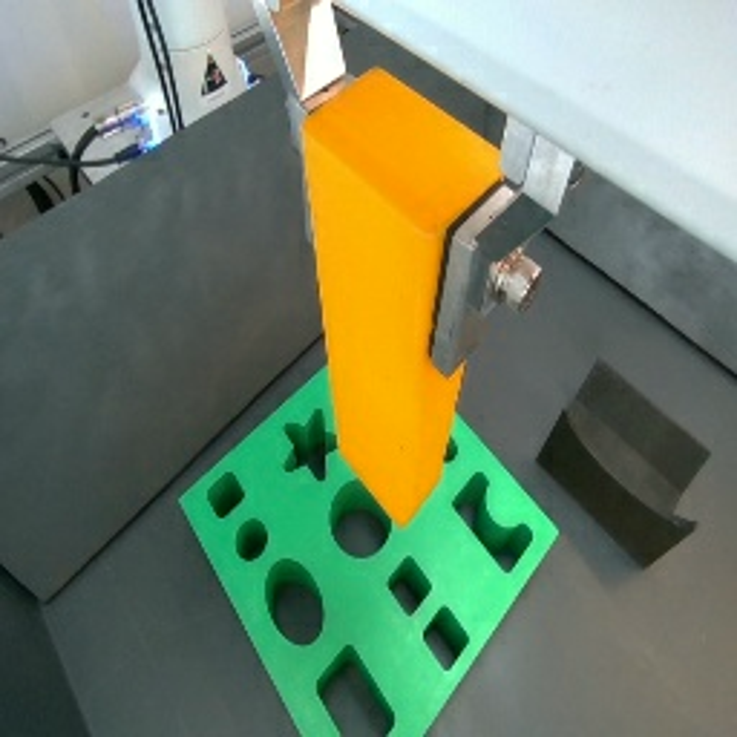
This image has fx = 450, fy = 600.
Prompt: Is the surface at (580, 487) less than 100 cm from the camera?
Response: yes

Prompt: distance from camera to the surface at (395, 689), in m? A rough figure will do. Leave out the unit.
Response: 0.32

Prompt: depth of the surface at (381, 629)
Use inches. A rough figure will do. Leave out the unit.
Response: 13

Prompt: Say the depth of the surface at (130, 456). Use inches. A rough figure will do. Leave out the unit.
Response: 16

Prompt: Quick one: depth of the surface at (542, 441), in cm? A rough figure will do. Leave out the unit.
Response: 47

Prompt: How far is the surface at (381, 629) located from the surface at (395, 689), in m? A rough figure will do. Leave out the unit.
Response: 0.03

